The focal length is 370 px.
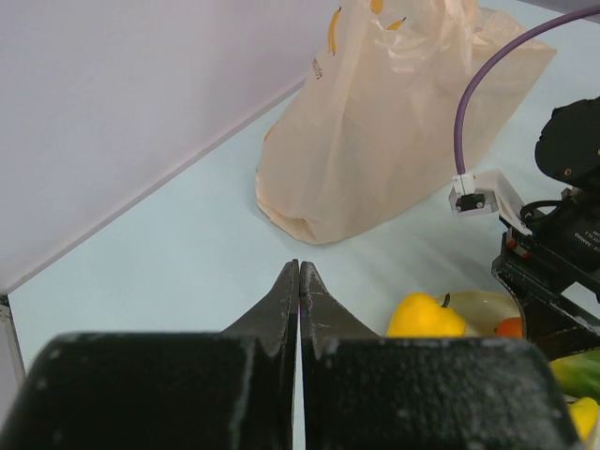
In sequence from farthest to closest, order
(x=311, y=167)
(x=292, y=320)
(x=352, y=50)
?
(x=311, y=167) → (x=352, y=50) → (x=292, y=320)

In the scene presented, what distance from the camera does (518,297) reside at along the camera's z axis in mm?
307

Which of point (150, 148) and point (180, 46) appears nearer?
point (180, 46)

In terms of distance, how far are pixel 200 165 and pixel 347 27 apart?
16.39 inches

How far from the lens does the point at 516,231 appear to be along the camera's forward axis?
0.309 meters

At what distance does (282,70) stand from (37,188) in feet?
1.559

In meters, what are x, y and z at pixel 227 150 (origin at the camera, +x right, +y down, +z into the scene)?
(-0.142, -0.145, 0.684)

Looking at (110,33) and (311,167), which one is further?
(110,33)

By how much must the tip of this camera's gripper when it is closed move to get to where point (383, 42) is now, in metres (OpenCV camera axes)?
(0.073, -0.181, 0.172)

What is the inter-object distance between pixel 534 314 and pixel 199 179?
0.546 meters

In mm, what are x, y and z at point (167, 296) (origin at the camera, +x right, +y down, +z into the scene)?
(-204, 103, 547)

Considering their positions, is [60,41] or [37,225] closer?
[60,41]

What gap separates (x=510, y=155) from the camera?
1.798 feet

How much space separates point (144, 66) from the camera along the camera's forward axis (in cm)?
56.0

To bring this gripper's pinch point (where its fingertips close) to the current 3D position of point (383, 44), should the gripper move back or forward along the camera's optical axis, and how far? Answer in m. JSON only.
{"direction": "forward", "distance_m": 0.172}

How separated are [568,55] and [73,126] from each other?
0.825 metres

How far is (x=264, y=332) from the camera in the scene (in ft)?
0.264

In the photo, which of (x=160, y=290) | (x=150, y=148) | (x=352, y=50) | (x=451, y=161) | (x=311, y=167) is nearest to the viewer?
(x=352, y=50)

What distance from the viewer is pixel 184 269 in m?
0.566

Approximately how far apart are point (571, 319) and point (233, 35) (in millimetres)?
615

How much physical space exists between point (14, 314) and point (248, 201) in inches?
16.90

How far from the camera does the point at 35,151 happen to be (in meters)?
0.537

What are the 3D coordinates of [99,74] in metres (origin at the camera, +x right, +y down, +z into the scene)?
(-0.297, -0.224, 0.529)

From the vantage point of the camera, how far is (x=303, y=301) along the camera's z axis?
10.1cm

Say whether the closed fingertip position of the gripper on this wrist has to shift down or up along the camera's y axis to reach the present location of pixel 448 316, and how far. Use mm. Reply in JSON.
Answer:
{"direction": "down", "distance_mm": 74}

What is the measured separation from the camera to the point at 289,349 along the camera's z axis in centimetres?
7.0

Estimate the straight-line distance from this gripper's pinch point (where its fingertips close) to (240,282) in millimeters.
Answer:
399
